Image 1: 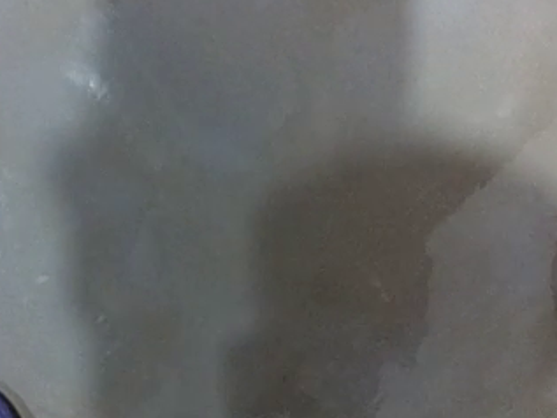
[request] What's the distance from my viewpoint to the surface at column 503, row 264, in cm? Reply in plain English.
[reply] The distance between the lens and the surface at column 503, row 264 is 7.9 centimetres.
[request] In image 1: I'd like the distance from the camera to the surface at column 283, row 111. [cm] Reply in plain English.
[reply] Seen from the camera, the surface at column 283, row 111 lies at a depth of 7.1 centimetres.
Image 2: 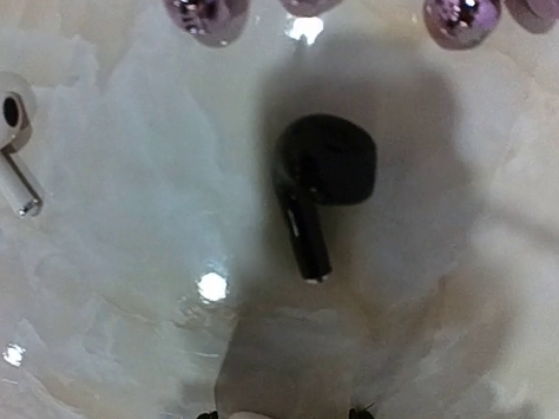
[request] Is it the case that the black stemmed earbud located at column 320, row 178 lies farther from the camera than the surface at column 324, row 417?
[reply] Nope
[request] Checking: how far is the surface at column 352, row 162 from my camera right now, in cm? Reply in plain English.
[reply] The surface at column 352, row 162 lies at roughly 6.4 centimetres from the camera.
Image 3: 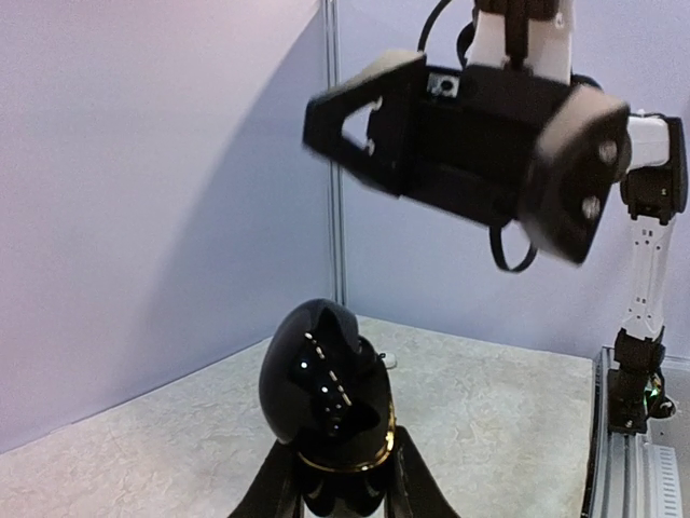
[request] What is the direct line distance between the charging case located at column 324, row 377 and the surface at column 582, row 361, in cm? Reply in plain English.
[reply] Measured in 3D, the distance from the charging case located at column 324, row 377 to the surface at column 582, row 361 is 78.1 centimetres.
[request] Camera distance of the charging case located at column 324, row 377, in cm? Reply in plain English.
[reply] The distance between the lens and the charging case located at column 324, row 377 is 7.6 centimetres.
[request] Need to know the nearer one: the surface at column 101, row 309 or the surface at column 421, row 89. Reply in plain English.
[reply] When the surface at column 101, row 309 and the surface at column 421, row 89 are compared by distance to the camera, the closer is the surface at column 421, row 89.
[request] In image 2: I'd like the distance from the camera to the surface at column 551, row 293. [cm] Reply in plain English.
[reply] The range from the camera to the surface at column 551, row 293 is 7.6 centimetres.
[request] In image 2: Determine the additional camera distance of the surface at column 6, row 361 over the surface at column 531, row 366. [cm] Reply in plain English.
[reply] The depth of the surface at column 6, row 361 exceeds that of the surface at column 531, row 366 by 2.3 centimetres.
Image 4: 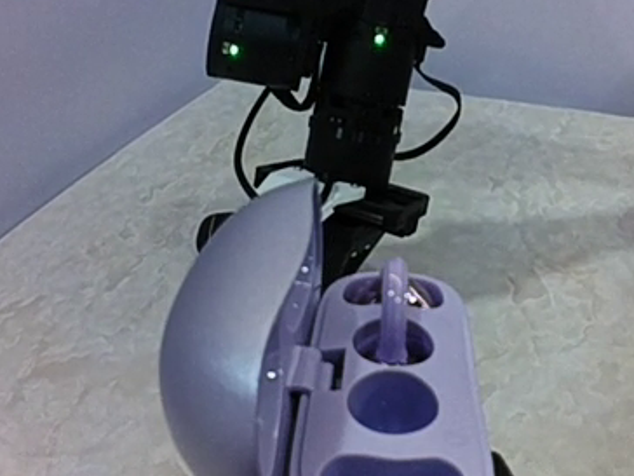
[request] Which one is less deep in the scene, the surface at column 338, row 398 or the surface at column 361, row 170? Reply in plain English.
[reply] When the surface at column 338, row 398 and the surface at column 361, row 170 are compared by distance to the camera, the closer is the surface at column 338, row 398.
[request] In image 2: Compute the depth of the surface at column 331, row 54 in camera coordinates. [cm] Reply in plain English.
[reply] Looking through the camera, the surface at column 331, row 54 is about 6.9 centimetres away.
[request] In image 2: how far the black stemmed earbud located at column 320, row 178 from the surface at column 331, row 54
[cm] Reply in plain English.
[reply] The real-world distance between the black stemmed earbud located at column 320, row 178 and the surface at column 331, row 54 is approximately 2.4 centimetres.
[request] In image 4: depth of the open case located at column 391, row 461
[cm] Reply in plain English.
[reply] The open case located at column 391, row 461 appears at a camera distance of 7.4 centimetres.
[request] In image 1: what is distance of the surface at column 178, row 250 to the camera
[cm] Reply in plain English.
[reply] The surface at column 178, row 250 lies at roughly 7.6 centimetres from the camera.
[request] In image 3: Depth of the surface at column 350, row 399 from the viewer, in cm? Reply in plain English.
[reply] Seen from the camera, the surface at column 350, row 399 lies at a depth of 7.6 centimetres.
